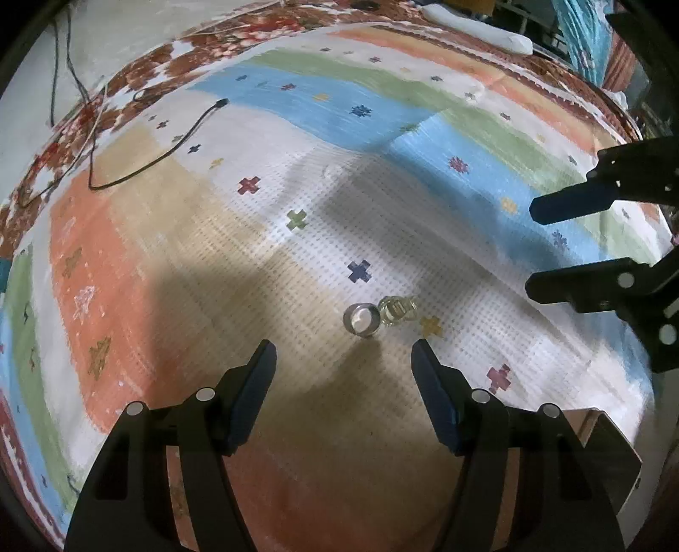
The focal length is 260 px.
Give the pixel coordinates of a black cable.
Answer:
(170, 147)

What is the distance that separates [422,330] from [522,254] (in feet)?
0.35

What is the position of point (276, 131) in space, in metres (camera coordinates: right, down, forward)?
(-0.067, -0.148, 0.222)

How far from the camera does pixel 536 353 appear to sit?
0.448ft

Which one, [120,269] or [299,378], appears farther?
[120,269]

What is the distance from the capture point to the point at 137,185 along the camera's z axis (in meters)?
0.20

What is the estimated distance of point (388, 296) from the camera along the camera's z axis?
157 millimetres

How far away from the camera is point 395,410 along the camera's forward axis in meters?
0.13

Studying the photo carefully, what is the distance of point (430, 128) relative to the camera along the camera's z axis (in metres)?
0.22

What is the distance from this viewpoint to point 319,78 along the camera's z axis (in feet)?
0.91

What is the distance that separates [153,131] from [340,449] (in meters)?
0.42

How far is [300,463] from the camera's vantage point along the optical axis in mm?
117

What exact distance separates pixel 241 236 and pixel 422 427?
0.557ft

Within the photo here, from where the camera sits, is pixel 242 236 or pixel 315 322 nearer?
pixel 315 322

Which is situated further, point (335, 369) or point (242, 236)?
point (242, 236)

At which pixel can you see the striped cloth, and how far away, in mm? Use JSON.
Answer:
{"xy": [179, 263], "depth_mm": 166}

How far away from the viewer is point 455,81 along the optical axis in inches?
11.63

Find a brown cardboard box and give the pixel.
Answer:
[610,450]

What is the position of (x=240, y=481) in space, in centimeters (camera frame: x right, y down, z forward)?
(-6.0, 11.6, 10.9)

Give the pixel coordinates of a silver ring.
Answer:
(361, 319)

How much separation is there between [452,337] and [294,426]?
106 millimetres
